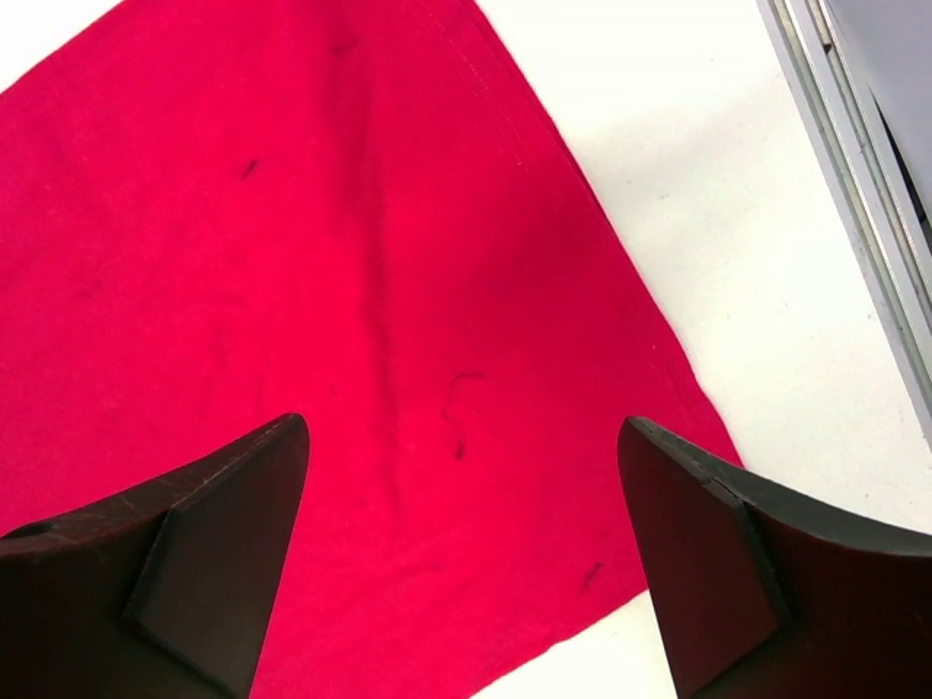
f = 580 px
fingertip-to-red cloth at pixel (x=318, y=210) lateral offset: 7.4 cm to the left.
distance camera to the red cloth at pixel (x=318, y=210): 30.2 cm.
